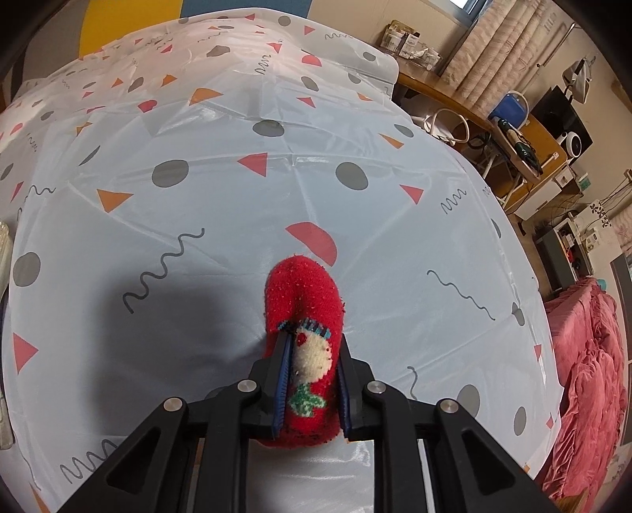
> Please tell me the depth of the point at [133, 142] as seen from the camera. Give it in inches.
6.0 in.
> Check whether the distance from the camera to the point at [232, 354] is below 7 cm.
No.
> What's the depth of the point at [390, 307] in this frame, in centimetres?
15.5 cm.
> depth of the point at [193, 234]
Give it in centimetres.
14.0 cm.
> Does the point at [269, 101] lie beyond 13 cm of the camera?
Yes.
